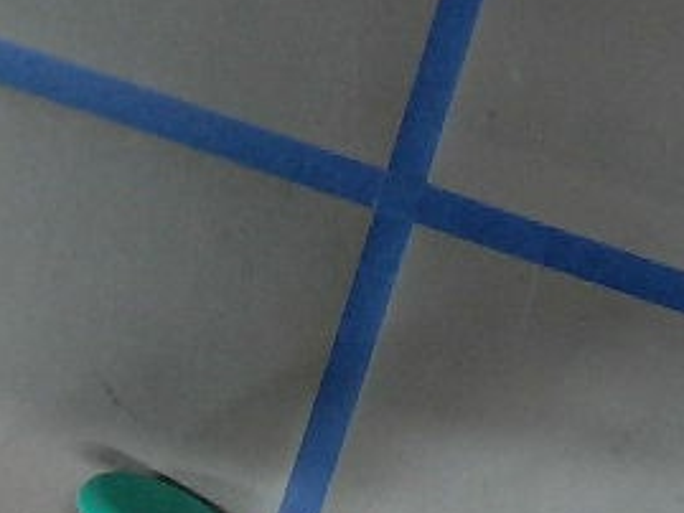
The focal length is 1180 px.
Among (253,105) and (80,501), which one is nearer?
(80,501)

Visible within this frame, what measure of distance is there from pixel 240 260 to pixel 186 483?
5.8cm

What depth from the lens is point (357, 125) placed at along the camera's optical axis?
29.1cm

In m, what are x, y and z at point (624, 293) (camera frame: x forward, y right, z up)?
(0.287, 0.070, -0.009)

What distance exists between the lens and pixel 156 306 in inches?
11.68

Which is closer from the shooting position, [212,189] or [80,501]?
[80,501]

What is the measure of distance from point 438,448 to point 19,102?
5.14 inches

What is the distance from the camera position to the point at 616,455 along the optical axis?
0.945ft

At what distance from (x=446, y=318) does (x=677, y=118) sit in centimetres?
7.5

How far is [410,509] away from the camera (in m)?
0.29

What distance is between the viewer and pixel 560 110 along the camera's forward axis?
0.29 m

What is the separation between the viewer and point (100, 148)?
29.6 centimetres

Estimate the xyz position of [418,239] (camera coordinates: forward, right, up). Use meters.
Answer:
(0.290, 0.019, 0.004)

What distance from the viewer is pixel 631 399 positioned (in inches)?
11.31

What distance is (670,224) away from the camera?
0.934ft

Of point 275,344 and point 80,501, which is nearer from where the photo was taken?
point 80,501

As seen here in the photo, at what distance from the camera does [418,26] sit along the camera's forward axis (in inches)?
11.37

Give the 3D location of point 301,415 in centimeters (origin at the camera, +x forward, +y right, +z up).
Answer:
(29.5, -1.0, -4.0)

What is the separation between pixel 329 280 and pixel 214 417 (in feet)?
0.15

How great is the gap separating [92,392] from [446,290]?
3.57 inches

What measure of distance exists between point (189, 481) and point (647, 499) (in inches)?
4.55
